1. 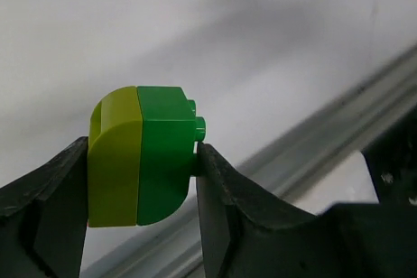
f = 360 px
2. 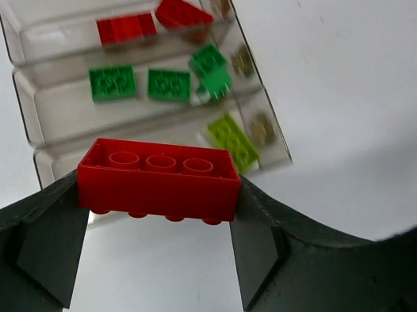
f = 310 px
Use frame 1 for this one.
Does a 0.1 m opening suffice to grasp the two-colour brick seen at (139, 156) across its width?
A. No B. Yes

B

